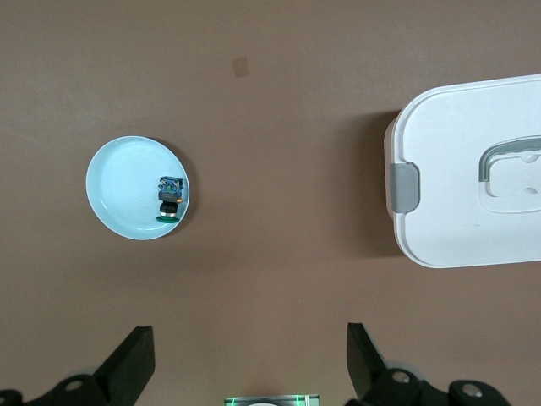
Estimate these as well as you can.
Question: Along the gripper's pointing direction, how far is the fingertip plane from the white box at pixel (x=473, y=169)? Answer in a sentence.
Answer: Measured along the approach axis, the fingertips are short of the white box at pixel (x=473, y=169) by 254 mm.

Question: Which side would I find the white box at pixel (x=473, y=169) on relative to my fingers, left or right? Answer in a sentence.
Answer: To grasp the white box at pixel (x=473, y=169), the jaws have to slide right.

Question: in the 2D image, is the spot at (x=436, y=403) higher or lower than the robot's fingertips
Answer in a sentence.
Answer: The spot at (x=436, y=403) is lower in the 2D image.

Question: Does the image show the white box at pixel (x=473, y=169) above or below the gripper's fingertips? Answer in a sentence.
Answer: The white box at pixel (x=473, y=169) appears above the gripper's fingertips in the image.

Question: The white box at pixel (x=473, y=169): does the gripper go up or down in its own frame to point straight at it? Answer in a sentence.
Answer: In the gripper's frame, the vertical direction toward the white box at pixel (x=473, y=169) is up.

